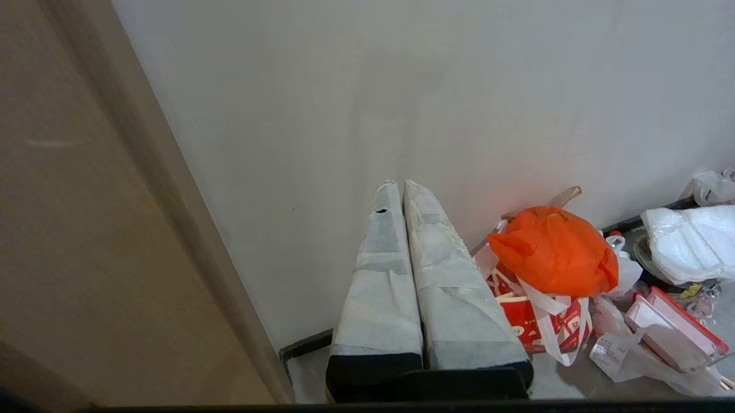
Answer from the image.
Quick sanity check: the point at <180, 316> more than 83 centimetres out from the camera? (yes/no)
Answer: No
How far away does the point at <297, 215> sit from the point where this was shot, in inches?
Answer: It's about 23.5 inches away.
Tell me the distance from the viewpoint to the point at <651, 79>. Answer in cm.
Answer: The camera is 69.8 centimetres from the point at <651, 79>.
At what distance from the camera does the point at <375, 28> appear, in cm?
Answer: 45.0 centimetres from the camera.
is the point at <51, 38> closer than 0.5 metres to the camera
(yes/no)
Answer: Yes
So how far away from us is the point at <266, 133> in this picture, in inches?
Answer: I'd estimate 19.2 inches.
